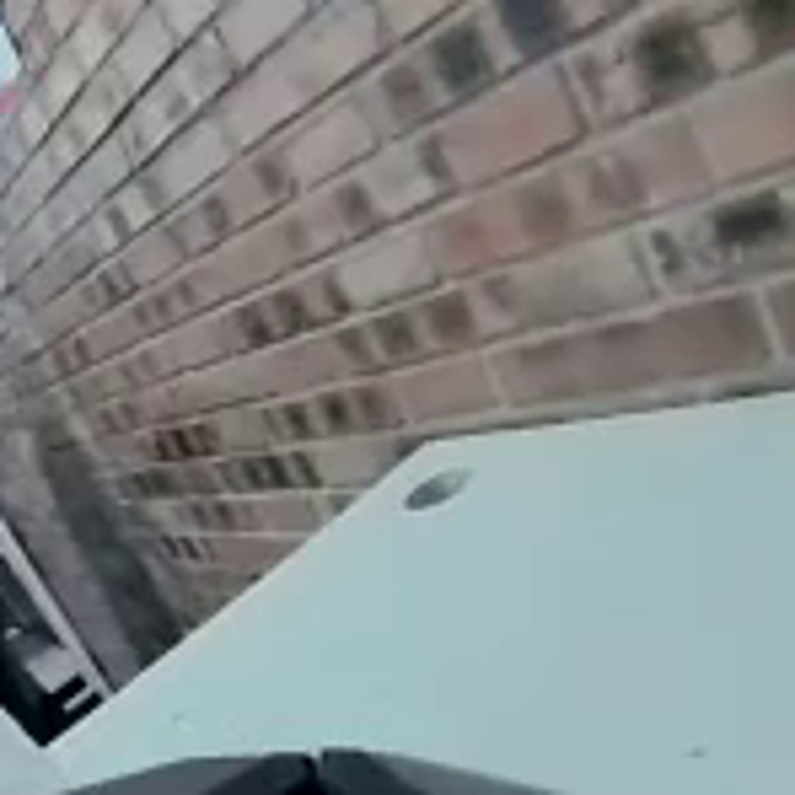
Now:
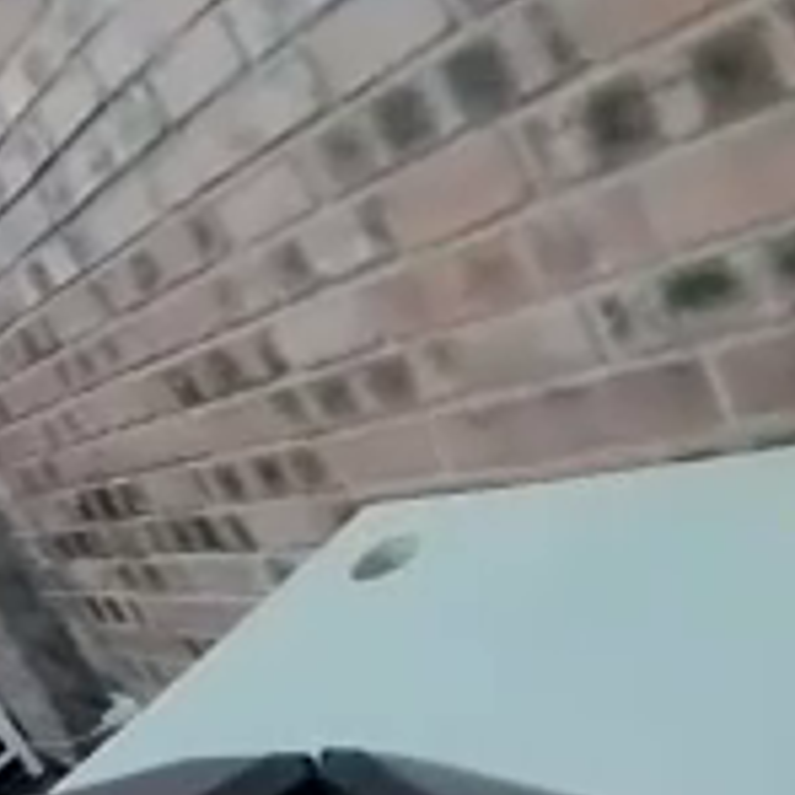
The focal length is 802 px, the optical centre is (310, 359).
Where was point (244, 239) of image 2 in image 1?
[310, 180]
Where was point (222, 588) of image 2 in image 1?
[287, 524]
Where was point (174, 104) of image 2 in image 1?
[243, 50]
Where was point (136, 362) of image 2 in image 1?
[210, 304]
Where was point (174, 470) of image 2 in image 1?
[245, 408]
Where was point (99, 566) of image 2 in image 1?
[174, 504]
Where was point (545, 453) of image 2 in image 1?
[600, 391]
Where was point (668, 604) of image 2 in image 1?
[704, 532]
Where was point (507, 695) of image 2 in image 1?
[541, 614]
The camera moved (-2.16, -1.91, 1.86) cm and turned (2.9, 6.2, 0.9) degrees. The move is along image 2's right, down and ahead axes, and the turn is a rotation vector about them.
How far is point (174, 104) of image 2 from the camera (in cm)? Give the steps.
In image 1: (243, 50)
Lens distortion: too large to triangulate
Depth by eye ≈ 68.5 cm
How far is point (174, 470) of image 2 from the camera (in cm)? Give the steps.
In image 1: (245, 408)
Lens distortion: small
With the camera's turn undone = (245, 408) rotated by (-2.9, -6.2, -0.9) degrees = (157, 452)
Disparity in y = 452 - 470 = -18 px
Pixels from centre = 452 - 359 = 93 px
Depth = (focal length * move down - pixels from centre * move ahead) / disparity = (802 * (-1.91) - 93 * 1.86) / (-18) = (-1531.82 - 172.98) / (-18) = -1704.8 / (-18) = 94.7 cm
